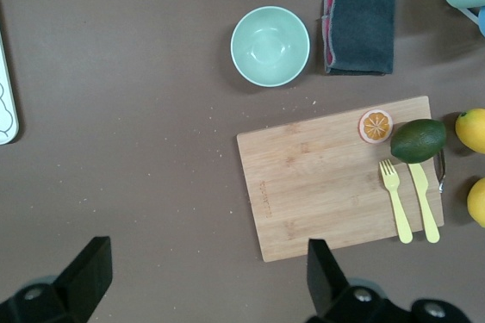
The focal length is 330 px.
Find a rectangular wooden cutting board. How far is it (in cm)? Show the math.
Pixel: (315, 186)
Endpoints: (331, 114), (358, 242)
Apparent size = √((358 - 331)² + (242 - 114)²) = 131 px
True size ≈ 23.7 cm
Distance from the camera = focal length · true size / apparent size = 330 · 23.7 / 131 = 59.7 cm
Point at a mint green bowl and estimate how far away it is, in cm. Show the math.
Pixel: (270, 41)
Endpoints: (270, 6), (270, 86)
Apparent size = 86 - 6 = 80 px
True size ≈ 12.1 cm
Distance from the camera = focal length · true size / apparent size = 330 · 12.1 / 80 = 49.9 cm
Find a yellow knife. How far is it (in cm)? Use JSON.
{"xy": [417, 171], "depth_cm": 56.8}
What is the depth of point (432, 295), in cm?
61.8
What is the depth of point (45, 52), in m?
0.561
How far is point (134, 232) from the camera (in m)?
0.606
